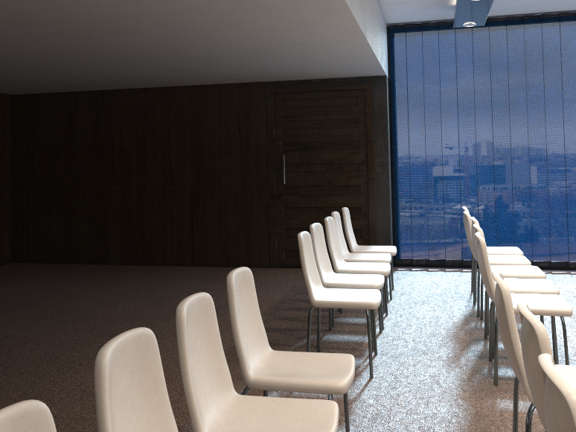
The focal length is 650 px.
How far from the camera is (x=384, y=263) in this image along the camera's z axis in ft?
19.5

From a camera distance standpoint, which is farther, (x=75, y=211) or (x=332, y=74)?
(x=75, y=211)

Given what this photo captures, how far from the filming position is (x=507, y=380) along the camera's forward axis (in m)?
4.30

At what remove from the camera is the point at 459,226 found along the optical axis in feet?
27.5

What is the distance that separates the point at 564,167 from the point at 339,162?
2.72 m

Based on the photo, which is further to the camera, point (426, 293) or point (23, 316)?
point (426, 293)

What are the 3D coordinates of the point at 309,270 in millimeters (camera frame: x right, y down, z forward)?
(148, 376, 4721)

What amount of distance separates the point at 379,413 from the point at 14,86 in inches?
267

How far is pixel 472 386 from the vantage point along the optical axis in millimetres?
4182

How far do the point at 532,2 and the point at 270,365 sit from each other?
5985mm

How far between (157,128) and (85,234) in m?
1.85

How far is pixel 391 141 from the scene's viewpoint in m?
8.56

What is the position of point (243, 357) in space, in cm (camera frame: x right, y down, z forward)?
(-19, 60, 289)

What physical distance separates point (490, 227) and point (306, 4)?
4921 millimetres

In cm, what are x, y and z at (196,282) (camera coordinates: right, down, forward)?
(-108, 77, 775)

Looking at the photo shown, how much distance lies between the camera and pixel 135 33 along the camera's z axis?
16.8 ft

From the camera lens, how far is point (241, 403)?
2.62 meters

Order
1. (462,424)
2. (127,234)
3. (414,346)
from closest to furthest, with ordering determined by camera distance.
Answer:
(462,424) < (414,346) < (127,234)

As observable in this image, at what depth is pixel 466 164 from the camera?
8.28 m

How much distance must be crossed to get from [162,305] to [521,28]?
5433mm

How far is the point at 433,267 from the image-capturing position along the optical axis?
8.57m

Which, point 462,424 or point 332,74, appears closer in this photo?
point 462,424

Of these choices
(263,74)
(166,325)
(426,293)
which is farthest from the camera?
(263,74)
